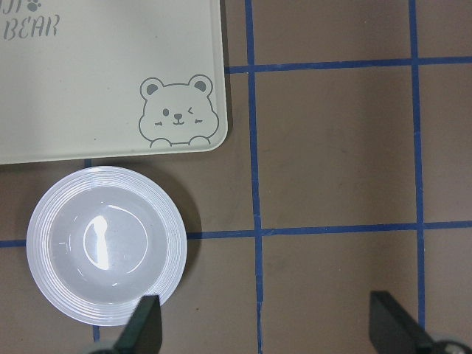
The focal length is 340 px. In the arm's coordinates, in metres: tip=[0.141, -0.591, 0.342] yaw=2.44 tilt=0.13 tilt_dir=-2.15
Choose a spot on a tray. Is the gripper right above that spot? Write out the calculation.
Tray: at (96, 89)
Spot straight below the gripper: (250, 224)
Gap right in the picture ≈ -0.219 m
Gap up in the picture ≈ 0.199 m
Picture right, in the arm's axes = (cos(yaw), sin(yaw)) = (cos(2.44), sin(2.44)) = (-0.764, 0.645)
Picture up, in the arm's axes = (-sin(yaw), cos(yaw)) = (-0.645, -0.764)
Move = gap right × picture right + gap up × picture up = -0.219 × (-0.764, 0.645) + 0.199 × (-0.645, -0.764) = (0.039, -0.293) m
New position = tip + move = (0.141, -0.591) + (0.039, -0.293) = (0.180, -0.884) m
Distance to move = √(0.039² + (-0.293)²) = 0.296 m
Lined up (within 0.02 m)? 0.296 ≥ 0.02, so no
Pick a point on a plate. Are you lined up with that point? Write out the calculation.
Plate: at (108, 245)
Spot straight below the gripper: (250, 224)
Gap right in the picture ≈ -0.209 m
Gap up in the picture ≈ -0.027 m
Picture right, in the arm's axes = (cos(yaw), sin(yaw)) = (cos(2.44), sin(2.44)) = (-0.764, 0.645)
Picture up, in the arm's axes = (-sin(yaw), cos(yaw)) = (-0.645, -0.764)
Move = gap right × picture right + gap up × picture up = -0.209 × (-0.764, 0.645) + (-0.027) × (-0.645, -0.764) = (0.177, -0.114) m
New position = tip + move = (0.141, -0.591) + (0.177, -0.114) = (0.318, -0.705) m
Distance to move = √(0.177² + (-0.114)²) = 0.211 m
Lined up (within 0.02 m)? 0.211 ≥ 0.02, so no
